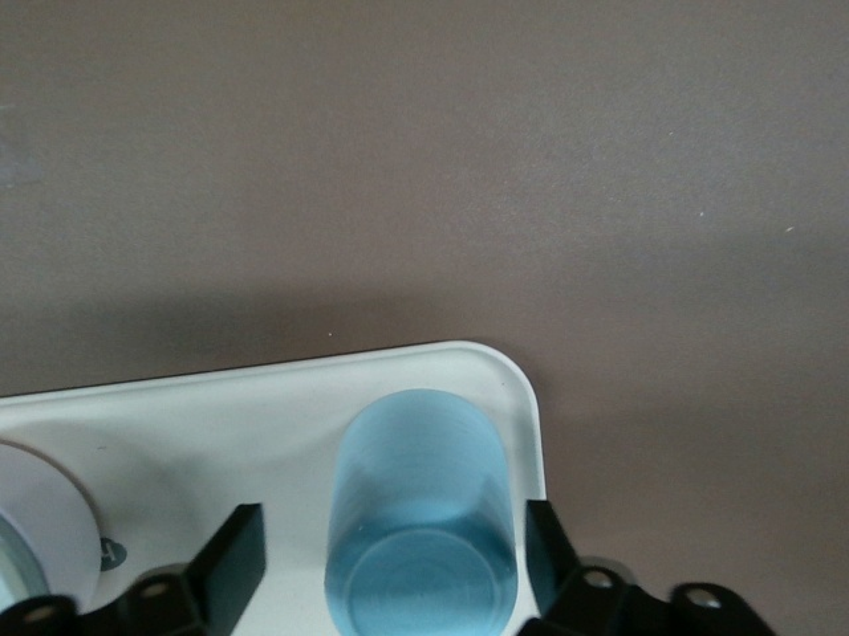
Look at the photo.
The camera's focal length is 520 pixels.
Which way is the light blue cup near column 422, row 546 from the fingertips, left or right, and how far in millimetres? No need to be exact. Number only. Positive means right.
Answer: 9
